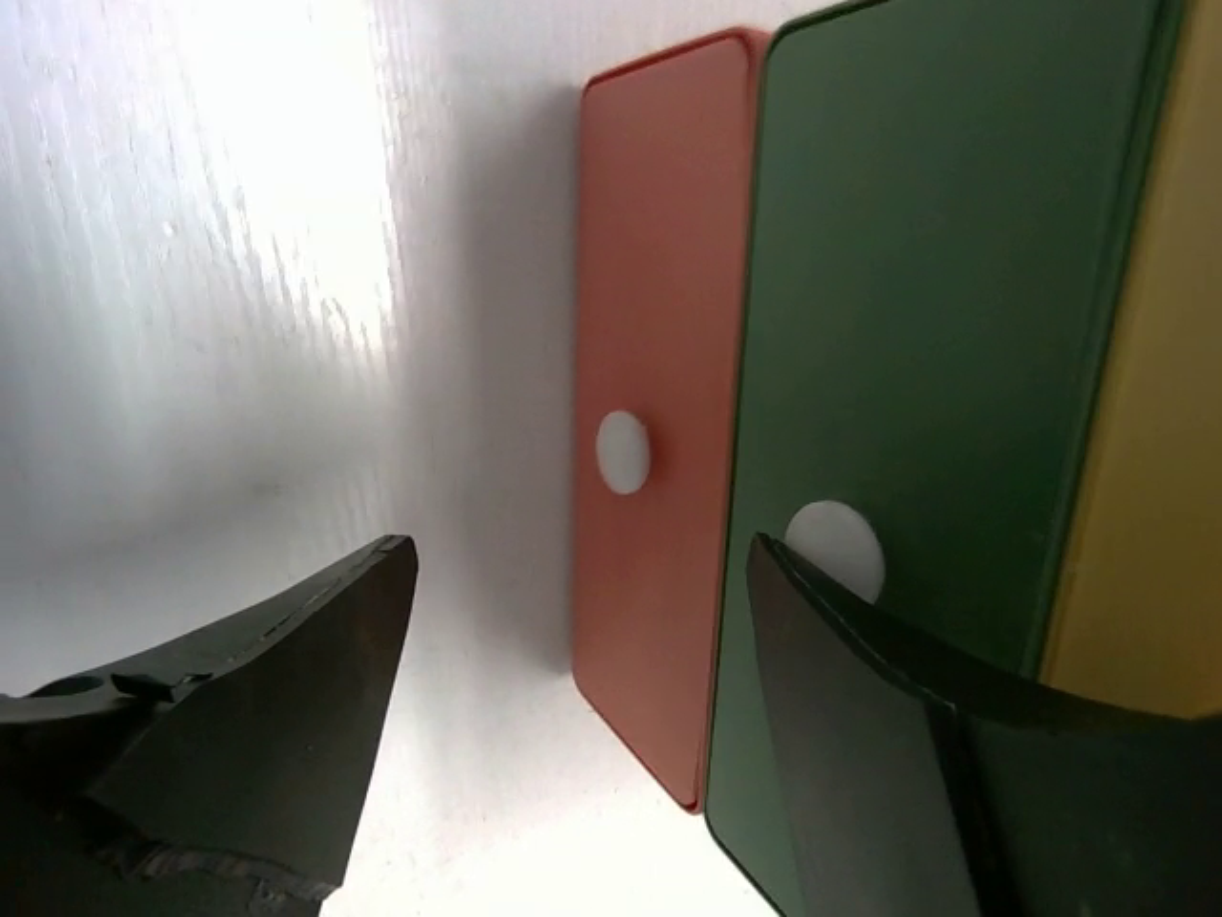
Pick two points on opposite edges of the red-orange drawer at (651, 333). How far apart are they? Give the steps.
Real size ≈ 18.8 cm
Opposite edges: (618, 734), (676, 48)
Size in the image = √((676 − 618)² + (734 − 48)²) = 688 px
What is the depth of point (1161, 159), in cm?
8.6
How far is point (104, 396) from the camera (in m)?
0.166
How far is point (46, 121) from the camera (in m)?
0.148
